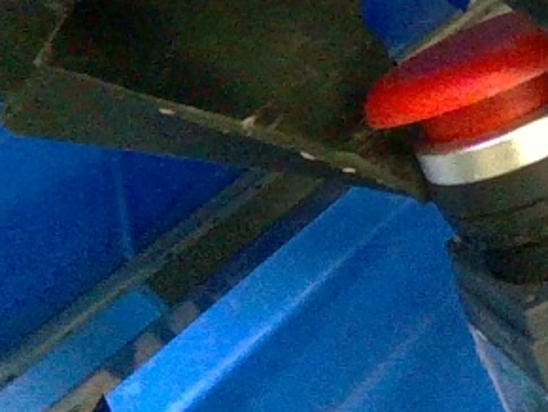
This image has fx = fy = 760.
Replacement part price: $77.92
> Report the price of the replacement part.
$77.92
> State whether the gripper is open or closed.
Can't tell from this view
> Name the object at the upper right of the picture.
A red push button
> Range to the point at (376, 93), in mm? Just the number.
124
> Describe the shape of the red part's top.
Round, like a mushroom cap
